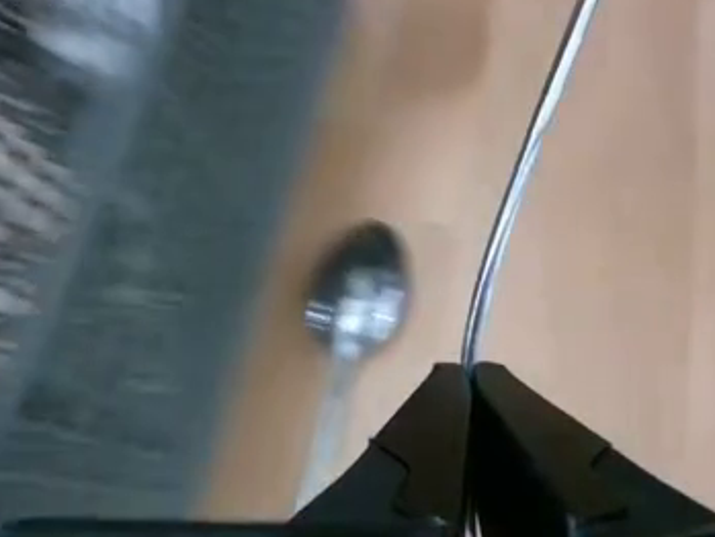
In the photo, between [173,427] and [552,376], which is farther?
[552,376]

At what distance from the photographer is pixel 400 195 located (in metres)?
0.281

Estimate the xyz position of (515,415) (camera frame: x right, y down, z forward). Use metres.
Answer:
(0.020, 0.019, 0.083)

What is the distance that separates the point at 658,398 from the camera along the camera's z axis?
23.1 centimetres

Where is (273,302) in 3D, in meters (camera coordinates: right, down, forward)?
(-0.034, 0.014, 0.272)

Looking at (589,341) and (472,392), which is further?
(589,341)

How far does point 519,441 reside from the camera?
7.4cm

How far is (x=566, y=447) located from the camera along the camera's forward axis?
0.073 m

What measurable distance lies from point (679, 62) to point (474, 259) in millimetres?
127

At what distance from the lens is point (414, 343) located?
0.255 meters

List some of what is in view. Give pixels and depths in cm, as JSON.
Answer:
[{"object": "spoon", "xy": [359, 300], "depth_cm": 25.6}]

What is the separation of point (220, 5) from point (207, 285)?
0.089m

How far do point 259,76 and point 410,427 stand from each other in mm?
186

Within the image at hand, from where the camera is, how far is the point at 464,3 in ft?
1.031

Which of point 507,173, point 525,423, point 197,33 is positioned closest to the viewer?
point 525,423

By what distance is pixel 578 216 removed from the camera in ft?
0.864

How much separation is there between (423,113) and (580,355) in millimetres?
125

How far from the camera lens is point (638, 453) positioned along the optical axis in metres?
0.226
